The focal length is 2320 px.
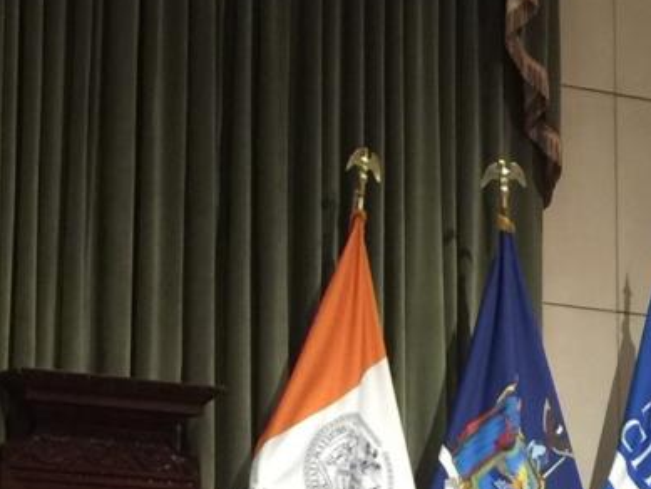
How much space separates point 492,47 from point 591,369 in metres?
1.41

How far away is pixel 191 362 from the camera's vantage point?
8.84 m

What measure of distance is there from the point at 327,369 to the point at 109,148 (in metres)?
1.20

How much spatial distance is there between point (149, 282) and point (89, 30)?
3.26ft

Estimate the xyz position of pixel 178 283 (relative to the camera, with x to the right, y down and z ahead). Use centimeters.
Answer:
(-56, 15, 885)

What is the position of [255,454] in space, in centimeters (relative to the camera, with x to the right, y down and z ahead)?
(-27, 80, 883)

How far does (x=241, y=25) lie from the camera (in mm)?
9203

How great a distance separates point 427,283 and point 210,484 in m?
1.30

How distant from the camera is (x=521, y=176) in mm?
9499

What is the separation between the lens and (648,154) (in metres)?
10.2

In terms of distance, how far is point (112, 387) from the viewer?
27.9ft

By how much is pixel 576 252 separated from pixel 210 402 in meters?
1.93

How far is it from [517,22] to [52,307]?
2.37 m

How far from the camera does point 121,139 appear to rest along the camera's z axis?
348 inches

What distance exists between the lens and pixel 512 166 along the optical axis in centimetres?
950

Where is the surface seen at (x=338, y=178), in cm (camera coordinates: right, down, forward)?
(5, -26, 930)

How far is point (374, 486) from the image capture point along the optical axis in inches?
352

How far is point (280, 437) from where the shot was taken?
28.9ft
